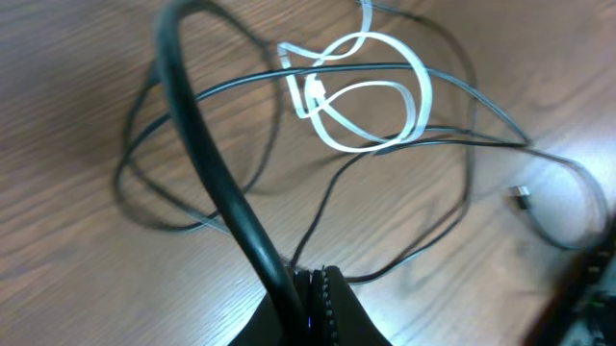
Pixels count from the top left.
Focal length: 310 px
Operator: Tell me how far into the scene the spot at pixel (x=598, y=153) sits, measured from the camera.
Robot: About 447 mm.
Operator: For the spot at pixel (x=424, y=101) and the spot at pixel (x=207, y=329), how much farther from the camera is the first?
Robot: About 106 mm.
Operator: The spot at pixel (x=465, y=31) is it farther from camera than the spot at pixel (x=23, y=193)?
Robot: Yep.
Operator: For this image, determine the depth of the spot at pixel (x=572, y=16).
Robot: About 483 mm.
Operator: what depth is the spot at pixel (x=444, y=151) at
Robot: About 369 mm.
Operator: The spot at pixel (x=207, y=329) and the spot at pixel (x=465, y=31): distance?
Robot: About 461 mm.
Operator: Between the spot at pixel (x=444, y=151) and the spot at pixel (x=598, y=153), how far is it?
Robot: About 269 mm.
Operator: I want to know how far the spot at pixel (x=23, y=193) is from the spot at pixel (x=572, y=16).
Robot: About 727 mm.
